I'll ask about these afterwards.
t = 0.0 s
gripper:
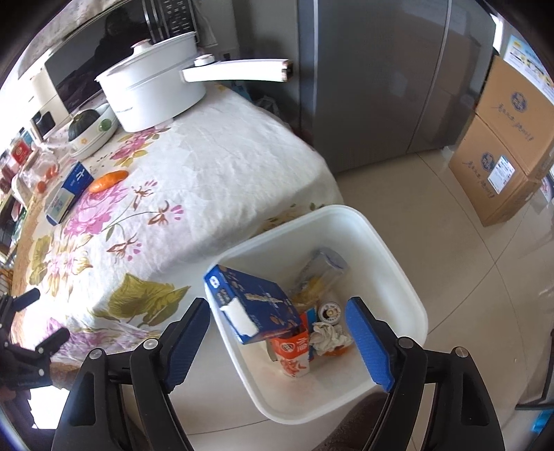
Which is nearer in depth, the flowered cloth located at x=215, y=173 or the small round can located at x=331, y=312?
The flowered cloth.
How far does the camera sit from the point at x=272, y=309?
Approx. 10.2 inches.
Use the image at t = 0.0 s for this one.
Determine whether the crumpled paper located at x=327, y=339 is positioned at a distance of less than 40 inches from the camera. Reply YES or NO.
YES.
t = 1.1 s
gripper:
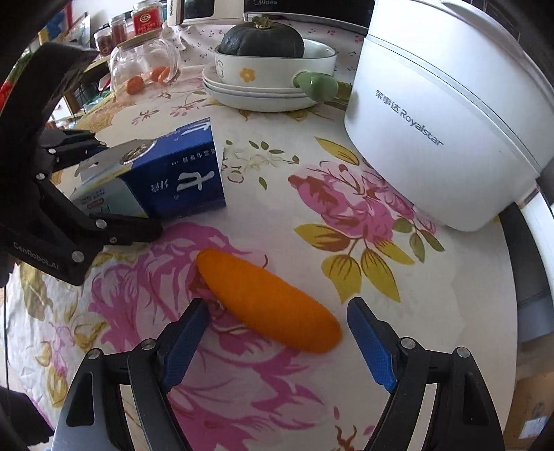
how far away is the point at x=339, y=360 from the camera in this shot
Approx. 4.3 inches.
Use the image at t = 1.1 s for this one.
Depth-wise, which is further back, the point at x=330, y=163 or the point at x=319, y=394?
The point at x=330, y=163.
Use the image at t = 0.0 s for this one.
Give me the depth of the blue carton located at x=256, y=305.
Approx. 9.1 inches.
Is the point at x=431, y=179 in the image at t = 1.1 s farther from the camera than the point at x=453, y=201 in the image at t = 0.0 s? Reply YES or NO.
NO.
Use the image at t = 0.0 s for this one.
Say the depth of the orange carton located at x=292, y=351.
Approx. 12.7 inches.
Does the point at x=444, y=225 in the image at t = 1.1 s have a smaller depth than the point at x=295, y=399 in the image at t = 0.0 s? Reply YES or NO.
YES.
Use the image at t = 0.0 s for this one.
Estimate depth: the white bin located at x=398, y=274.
Approx. 9.1 inches.
